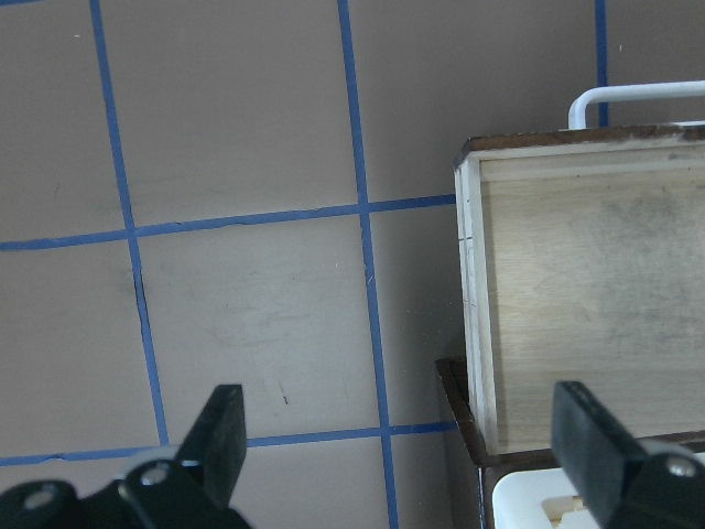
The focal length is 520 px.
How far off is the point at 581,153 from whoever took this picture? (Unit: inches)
14.4in
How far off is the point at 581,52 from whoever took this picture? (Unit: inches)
19.4in
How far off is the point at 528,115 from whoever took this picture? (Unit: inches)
19.8in
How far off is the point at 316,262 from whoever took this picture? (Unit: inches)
20.8in
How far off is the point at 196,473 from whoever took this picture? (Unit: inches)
4.3in
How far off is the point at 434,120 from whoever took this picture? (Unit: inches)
19.9in
